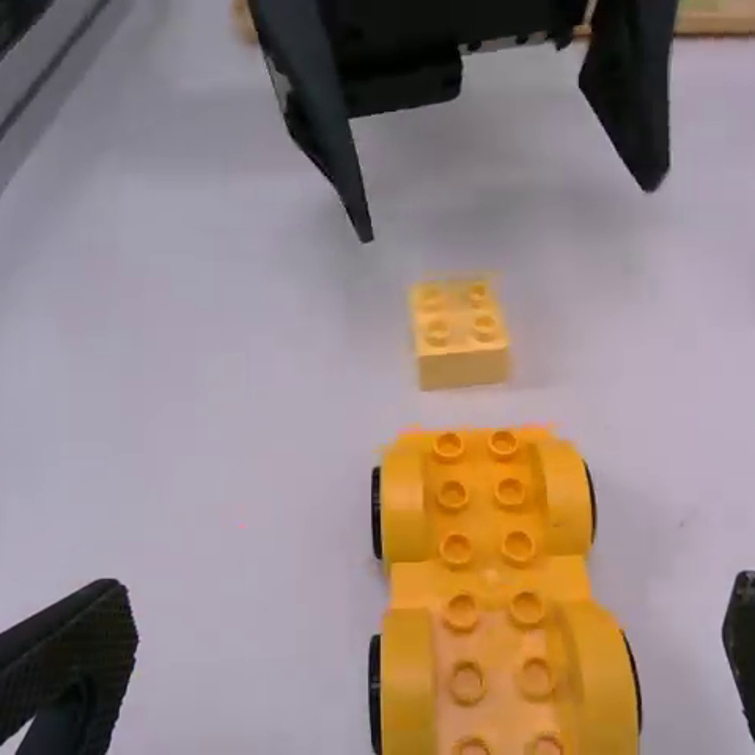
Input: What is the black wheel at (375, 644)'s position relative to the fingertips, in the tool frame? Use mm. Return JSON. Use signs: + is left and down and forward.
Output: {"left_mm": 12, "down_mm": 46, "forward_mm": 34}
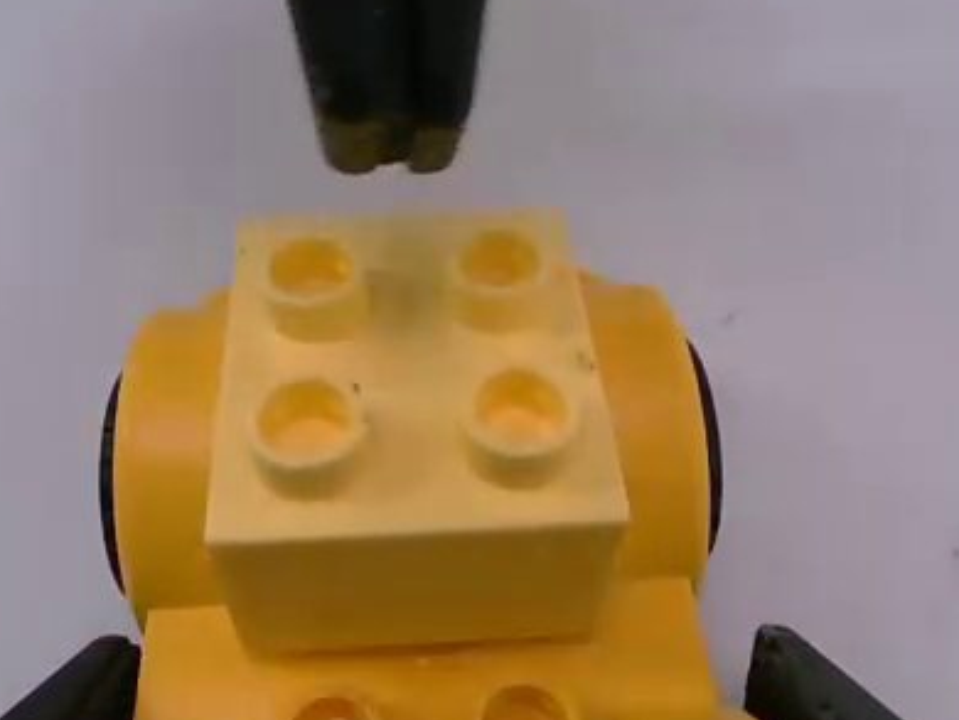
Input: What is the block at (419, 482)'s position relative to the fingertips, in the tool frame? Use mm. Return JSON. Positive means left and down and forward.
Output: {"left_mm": 2, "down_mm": -31, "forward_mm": -10}
